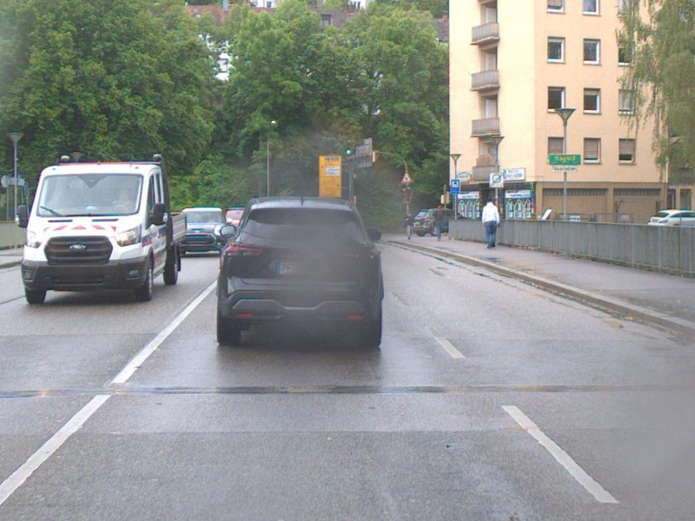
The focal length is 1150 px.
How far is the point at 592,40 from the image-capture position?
230 feet

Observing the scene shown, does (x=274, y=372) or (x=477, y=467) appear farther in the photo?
(x=274, y=372)

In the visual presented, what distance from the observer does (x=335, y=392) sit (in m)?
9.86

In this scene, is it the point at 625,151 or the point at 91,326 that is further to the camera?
the point at 625,151

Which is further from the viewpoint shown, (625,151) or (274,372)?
(625,151)

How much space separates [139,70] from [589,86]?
2696 centimetres

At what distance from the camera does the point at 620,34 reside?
2302 inches

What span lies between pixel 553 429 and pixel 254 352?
14.1 feet

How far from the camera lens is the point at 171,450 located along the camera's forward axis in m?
7.27

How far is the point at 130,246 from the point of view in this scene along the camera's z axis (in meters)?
18.3

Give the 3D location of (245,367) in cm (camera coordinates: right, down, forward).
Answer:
(-102, 102, 1155)

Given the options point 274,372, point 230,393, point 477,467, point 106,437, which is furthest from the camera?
point 274,372

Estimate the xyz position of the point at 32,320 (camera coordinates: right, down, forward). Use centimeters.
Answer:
(-425, 77, 1555)

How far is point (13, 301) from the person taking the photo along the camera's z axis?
18.7 meters

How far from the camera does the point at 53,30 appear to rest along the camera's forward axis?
6649 cm

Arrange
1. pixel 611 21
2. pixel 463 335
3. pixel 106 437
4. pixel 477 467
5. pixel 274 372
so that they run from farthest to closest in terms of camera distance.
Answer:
pixel 611 21 → pixel 463 335 → pixel 274 372 → pixel 106 437 → pixel 477 467

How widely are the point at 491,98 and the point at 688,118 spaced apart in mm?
21991

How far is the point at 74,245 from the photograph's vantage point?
1810cm

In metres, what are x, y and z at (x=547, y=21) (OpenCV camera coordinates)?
(11.96, -13.60, 68.65)

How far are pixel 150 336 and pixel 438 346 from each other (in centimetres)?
333

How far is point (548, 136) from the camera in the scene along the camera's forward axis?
226 ft

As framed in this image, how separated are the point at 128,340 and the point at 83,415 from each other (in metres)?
4.65

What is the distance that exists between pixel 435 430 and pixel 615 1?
66.2 meters
